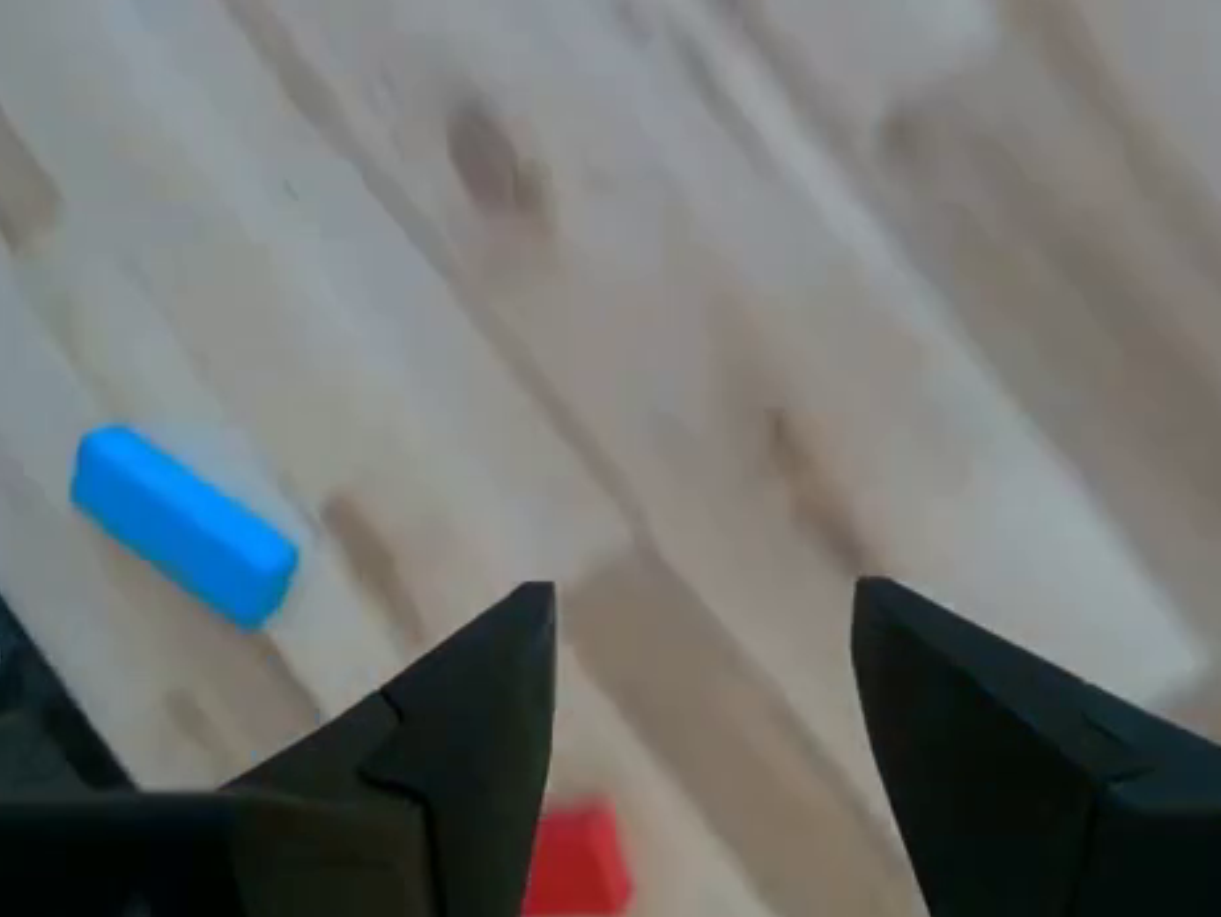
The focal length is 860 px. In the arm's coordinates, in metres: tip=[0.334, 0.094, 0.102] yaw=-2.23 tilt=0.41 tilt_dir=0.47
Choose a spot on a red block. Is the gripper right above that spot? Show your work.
Red block: at (577, 876)
Where the gripper would land: (841, 465)
Error right in the picture ≈ -0.065 m
Error up in the picture ≈ -0.121 m
Picture right, in the arm's axes = (cos(yaw), sin(yaw)) = (cos(-2.23), sin(-2.23)) = (-0.612, -0.790)
Picture up, in the arm's axes = (-sin(yaw), cos(yaw)) = (0.790, -0.612)
Move = error right × picture right + error up × picture up = -0.065 × (-0.612, -0.790) + (-0.121) × (0.790, -0.612) = (-0.056, 0.125) m
Target = tip + move = (0.334, 0.094) + (-0.056, 0.125) = (0.278, 0.219) m
Length of the move = √((-0.056)² + 0.125²) = 0.137 m
Lined up (within 0.02 m)? 0.137 ≥ 0.02, so no
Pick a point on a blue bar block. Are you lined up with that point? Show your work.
Blue bar block: at (183, 527)
Where the gripper would land: (841, 465)
Error right in the picture ≈ -0.193 m
Error up in the picture ≈ -0.029 m
Picture right, in the arm's axes = (cos(yaw), sin(yaw)) = (cos(-2.23), sin(-2.23)) = (-0.612, -0.790)
Picture up, in the arm's axes = (-sin(yaw), cos(yaw)) = (0.790, -0.612)
Move = error right × picture right + error up × picture up = -0.193 × (-0.612, -0.790) + (-0.029) × (0.790, -0.612) = (0.095, 0.170) m
Target = tip + move = (0.334, 0.094) + (0.095, 0.170) = (0.429, 0.264) m
Length of the move = √(0.095² + 0.170²) = 0.195 m
Lined up (within 0.02 m)? 0.195 ≥ 0.02, so no
